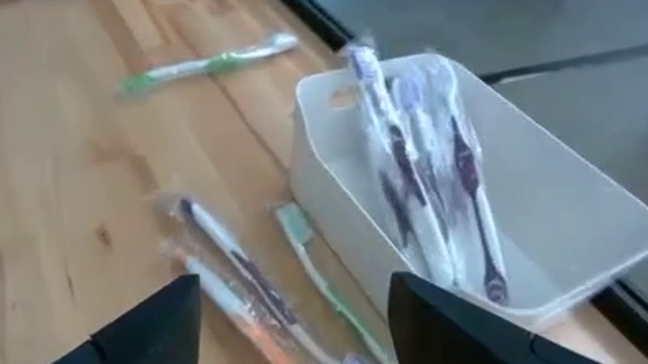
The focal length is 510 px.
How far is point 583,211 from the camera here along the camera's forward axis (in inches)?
12.83

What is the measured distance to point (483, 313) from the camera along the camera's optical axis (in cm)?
8.7

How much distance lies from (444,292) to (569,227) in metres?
0.269

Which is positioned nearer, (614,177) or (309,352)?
(309,352)

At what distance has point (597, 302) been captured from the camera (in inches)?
13.81

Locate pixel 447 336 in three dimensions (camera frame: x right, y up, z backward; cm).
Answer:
(1.9, -2.5, -8.3)

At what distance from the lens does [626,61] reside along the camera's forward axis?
2.759 metres

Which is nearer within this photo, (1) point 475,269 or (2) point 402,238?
(1) point 475,269

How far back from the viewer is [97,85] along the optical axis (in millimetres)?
421

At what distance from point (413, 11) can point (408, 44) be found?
37.6cm

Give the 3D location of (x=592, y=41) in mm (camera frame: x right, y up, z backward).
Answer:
(1378, 723, -2870)

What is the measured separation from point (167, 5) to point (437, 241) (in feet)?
1.359

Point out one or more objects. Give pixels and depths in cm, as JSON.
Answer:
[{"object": "wrapped brushes", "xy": [277, 319], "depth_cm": 29.1}]

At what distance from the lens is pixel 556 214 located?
340mm

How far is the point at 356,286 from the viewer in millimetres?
320

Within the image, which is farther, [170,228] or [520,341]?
[170,228]

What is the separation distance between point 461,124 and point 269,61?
228 millimetres

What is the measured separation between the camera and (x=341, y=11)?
2.636m
